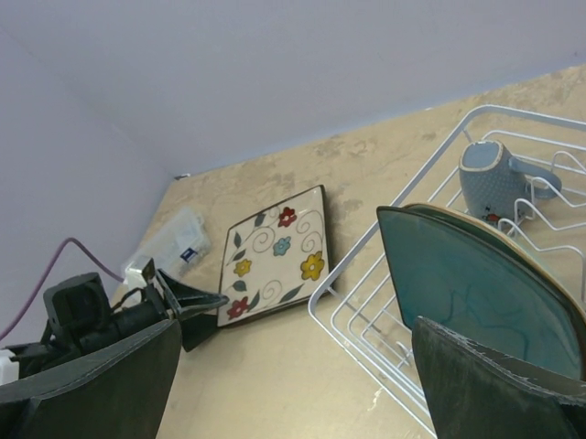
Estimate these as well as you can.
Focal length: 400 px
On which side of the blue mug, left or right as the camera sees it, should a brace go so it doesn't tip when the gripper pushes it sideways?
Right.
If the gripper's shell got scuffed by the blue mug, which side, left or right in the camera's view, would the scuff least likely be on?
Left.
